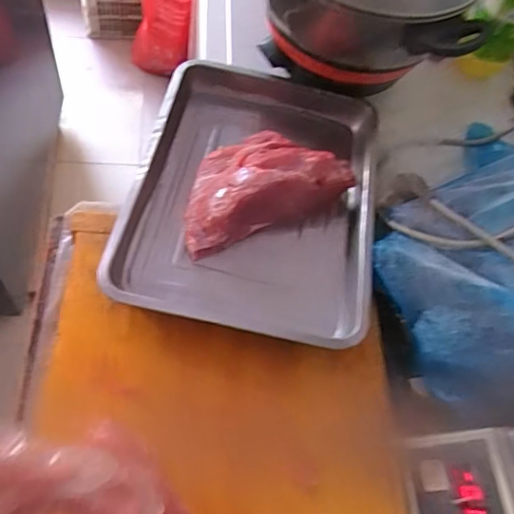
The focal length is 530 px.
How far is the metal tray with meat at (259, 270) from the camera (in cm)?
65.9
